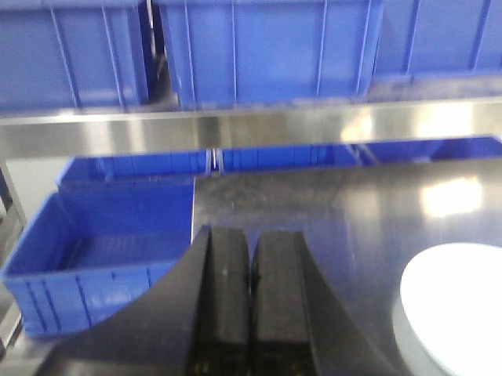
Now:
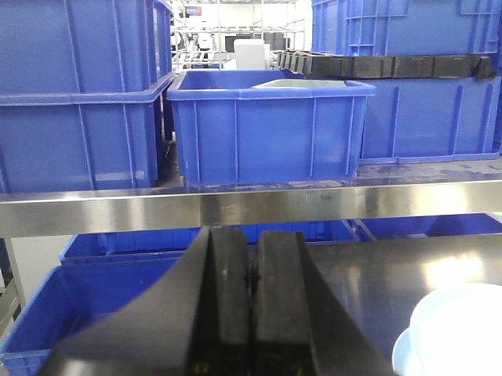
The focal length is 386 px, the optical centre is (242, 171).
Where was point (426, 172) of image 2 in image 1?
[443, 89]
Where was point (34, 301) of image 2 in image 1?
[32, 227]
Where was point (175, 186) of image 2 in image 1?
[168, 106]
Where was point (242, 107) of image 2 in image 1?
[241, 13]
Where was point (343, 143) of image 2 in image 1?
[355, 56]
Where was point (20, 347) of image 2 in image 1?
[20, 270]
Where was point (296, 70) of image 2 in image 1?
out of view
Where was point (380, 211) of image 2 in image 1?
[388, 133]
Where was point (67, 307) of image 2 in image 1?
[68, 231]
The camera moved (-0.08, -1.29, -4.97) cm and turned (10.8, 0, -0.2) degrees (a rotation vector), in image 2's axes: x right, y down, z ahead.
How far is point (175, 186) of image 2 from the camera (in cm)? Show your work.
In image 1: (168, 106)
Lens distortion: small
Without the rotation = (168, 106) rotated by (-10.8, 0, 0.2) degrees = (169, 179)
Shift in y = 179 - 186 = -7 px, too small to triangulate
Estimated depth ≈ 66.0 cm
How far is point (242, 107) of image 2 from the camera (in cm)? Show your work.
In image 1: (241, 13)
Lens distortion: small
Without the rotation = (241, 13) rotated by (-10.8, 0, 0.2) degrees = (241, 93)
Shift in y = 93 - 107 = -14 px
Pixels from centre = 93 - 171 = -78 px
Depth = (focal length × move down - pixels from centre × move ahead) / shift = (386 × (-1.29) - (-78) × (-4.97)) / (-14) = (-497.94 - 387.66) / (-14) = -885.6 / (-14) = 63.3 cm
